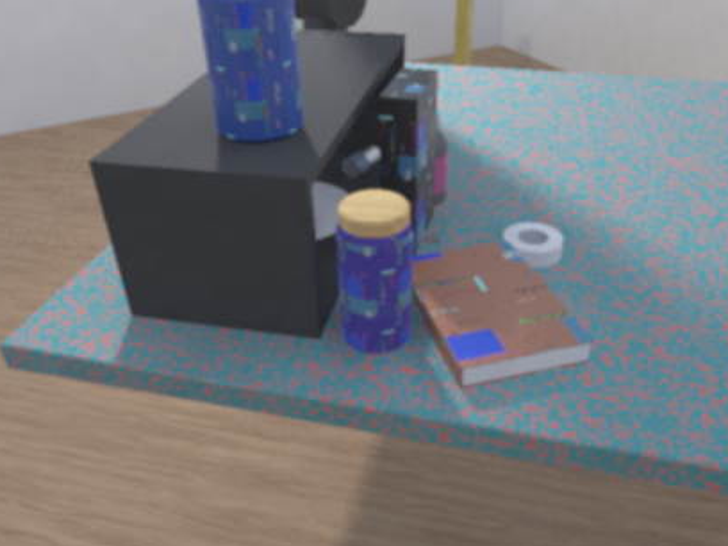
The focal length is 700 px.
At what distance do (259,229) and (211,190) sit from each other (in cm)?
4.9

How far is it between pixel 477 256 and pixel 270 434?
3.492 feet

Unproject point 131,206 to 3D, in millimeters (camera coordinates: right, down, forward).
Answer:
(-197, -56, 596)

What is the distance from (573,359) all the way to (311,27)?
774mm

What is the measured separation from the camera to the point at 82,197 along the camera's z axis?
8.817 feet

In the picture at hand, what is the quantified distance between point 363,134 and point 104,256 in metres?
0.380

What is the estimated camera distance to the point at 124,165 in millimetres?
575

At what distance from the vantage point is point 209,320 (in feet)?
2.126

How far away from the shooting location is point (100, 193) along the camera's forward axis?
23.49 inches

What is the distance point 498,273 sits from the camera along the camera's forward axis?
671mm

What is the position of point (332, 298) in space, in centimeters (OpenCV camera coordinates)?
(-3.0, 2.5, 66.2)

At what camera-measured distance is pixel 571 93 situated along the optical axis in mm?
1149

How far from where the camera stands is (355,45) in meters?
0.845

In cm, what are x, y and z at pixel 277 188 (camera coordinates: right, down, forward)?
(-6.8, -6.6, 55.3)

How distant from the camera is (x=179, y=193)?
0.578m

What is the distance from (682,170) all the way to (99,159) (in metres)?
0.706

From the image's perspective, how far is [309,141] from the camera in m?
0.605
